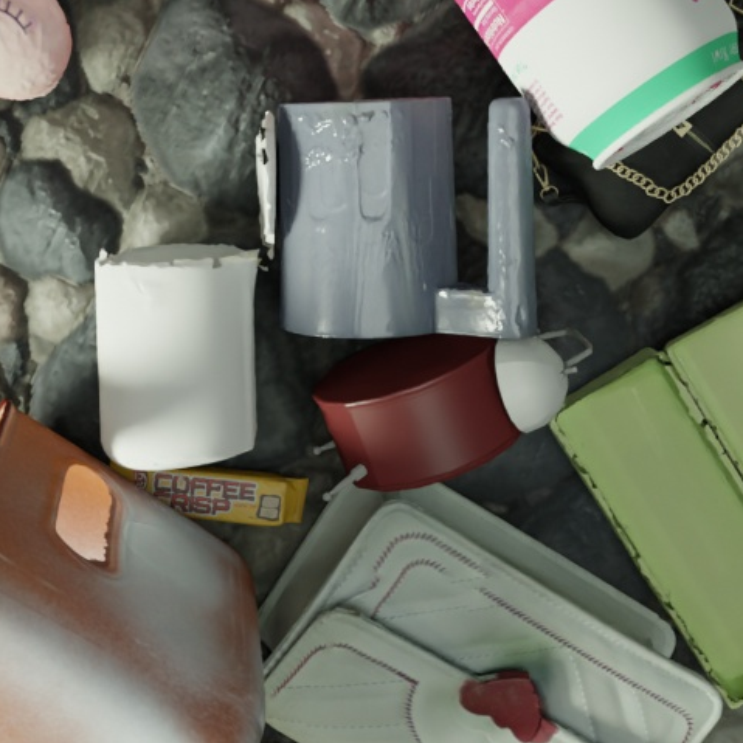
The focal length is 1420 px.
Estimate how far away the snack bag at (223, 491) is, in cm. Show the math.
Opposite edges: (114, 469), (308, 488)
Physical size ≈ 9.7 cm
Apparent size = sqrt((308 - 114)^2 + (488 - 469)^2) = 195 px
Distance = focal length * physical size / apparent size = 1420 * 9.7 / 195 = 70.6 cm
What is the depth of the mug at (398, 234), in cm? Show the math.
Opposite edges: (262, 218), (533, 218)
Physical size ≈ 12.2 cm
Apparent size = 533 - 262 = 271 px
Distance = focal length * physical size / apparent size = 1420 * 12.2 / 271 = 63.9 cm
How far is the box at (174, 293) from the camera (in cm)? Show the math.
Opposite edges: (266, 116), (241, 456)
Physical size ≈ 15.9 cm
Apparent size = sqrt((266 - 241)^2 + (456 - 116)^2) = 341 px
Distance = focal length * physical size / apparent size = 1420 * 15.9 / 341 = 66.2 cm
